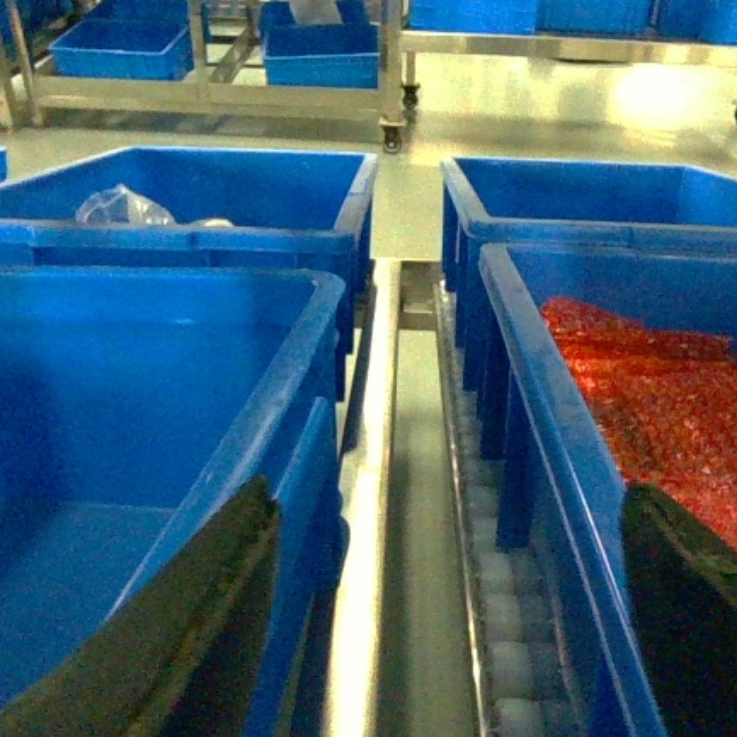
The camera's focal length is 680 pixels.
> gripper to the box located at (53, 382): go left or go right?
left
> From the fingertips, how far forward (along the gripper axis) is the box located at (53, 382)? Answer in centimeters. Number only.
26.0
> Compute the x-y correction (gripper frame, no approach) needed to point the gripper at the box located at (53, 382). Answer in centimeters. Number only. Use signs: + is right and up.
[-21.5, -15.5]
